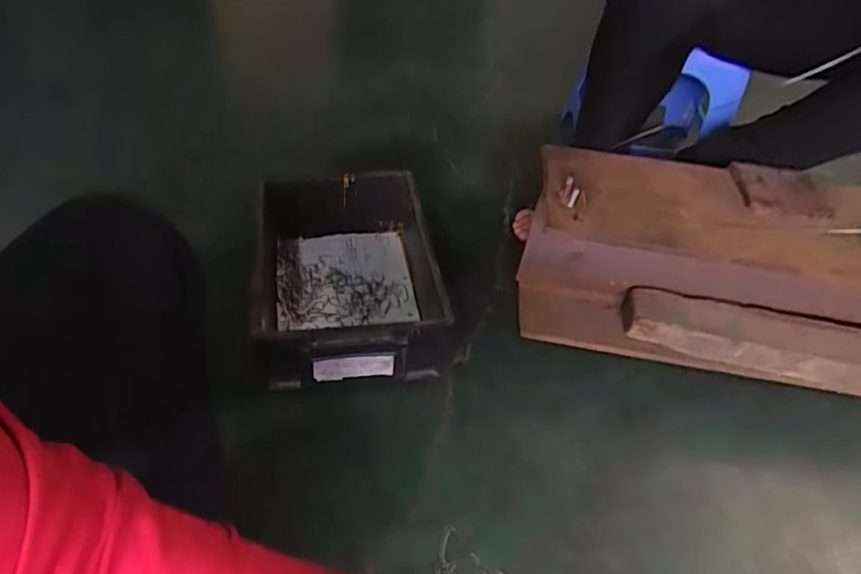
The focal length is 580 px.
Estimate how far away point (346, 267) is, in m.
0.764
